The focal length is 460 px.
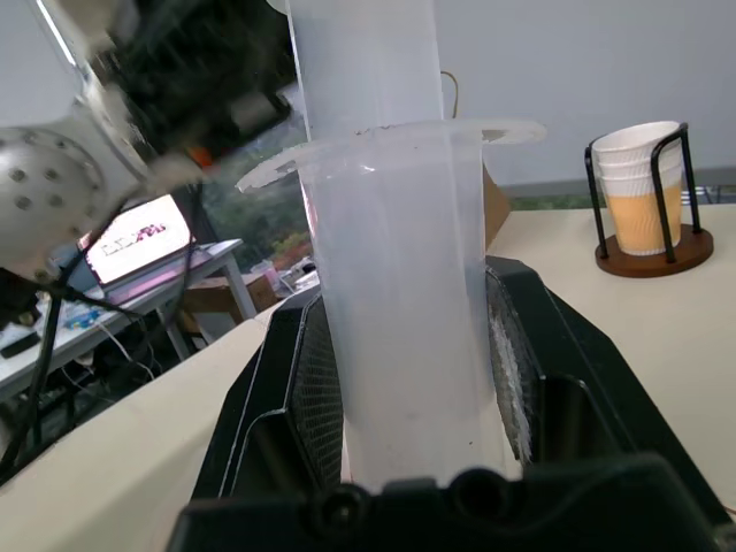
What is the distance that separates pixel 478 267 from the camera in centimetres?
8.6

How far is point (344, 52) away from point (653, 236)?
0.480 m

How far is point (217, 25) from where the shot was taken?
0.142 metres

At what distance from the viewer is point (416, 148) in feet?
0.260

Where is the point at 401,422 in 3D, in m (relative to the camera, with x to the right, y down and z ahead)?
(0.008, 0.029, 0.090)

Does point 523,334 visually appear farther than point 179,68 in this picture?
No

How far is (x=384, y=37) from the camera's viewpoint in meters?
0.084

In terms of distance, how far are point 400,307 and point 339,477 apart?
0.031 meters

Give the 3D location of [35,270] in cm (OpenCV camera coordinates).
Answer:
(-16.2, -0.3, 22.2)

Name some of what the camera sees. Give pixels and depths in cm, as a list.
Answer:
- barrel (397, 312): 8.4 cm

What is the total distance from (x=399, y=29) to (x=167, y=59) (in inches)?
3.74

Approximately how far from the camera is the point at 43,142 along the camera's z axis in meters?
0.198

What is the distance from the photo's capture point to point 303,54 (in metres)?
0.090

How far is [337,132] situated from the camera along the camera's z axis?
0.088 metres

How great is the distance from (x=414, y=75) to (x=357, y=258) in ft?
0.122

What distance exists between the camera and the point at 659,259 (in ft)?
1.499

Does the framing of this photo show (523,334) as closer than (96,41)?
Yes
